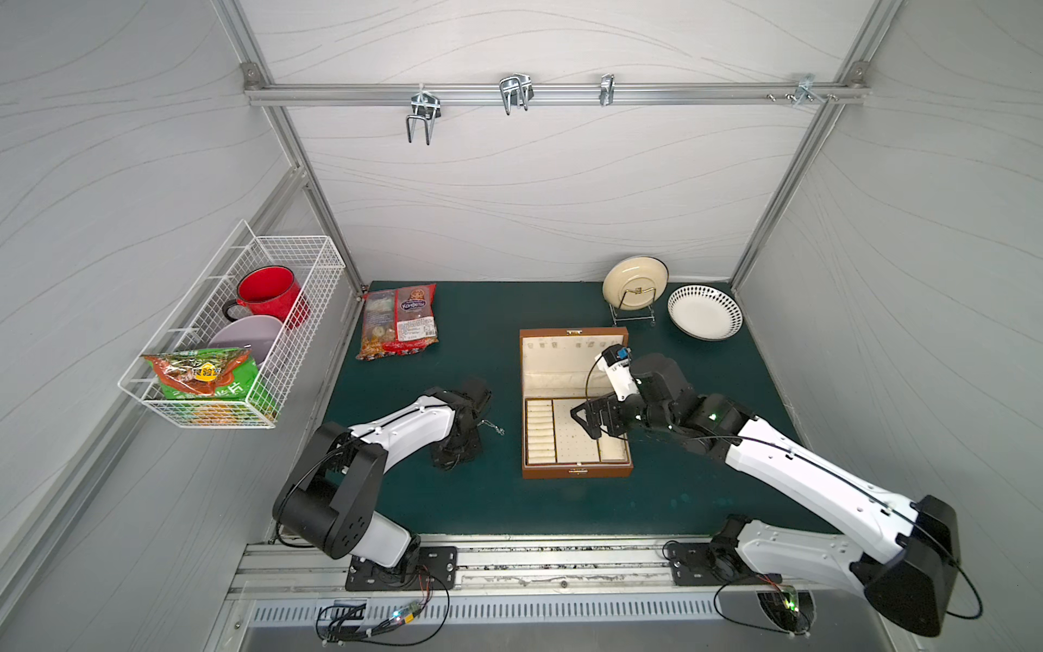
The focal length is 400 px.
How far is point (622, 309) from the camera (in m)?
1.099
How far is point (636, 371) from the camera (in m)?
0.601
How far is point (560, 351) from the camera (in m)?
0.873
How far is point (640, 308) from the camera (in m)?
1.104
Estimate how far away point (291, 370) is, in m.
0.638
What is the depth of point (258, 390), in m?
0.564
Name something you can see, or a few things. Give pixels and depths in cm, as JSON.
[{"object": "thin jewelry chain", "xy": [502, 432], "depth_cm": 93.0}, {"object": "cream plate on stand", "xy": [633, 283], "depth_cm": 103.0}, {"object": "red enamel mug", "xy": [272, 289], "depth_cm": 66.6}, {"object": "green snack bag", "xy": [224, 374], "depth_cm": 54.2}, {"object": "red candy bag", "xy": [398, 320], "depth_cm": 108.1}, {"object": "grey plate in basket", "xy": [263, 330], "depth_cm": 63.9}]
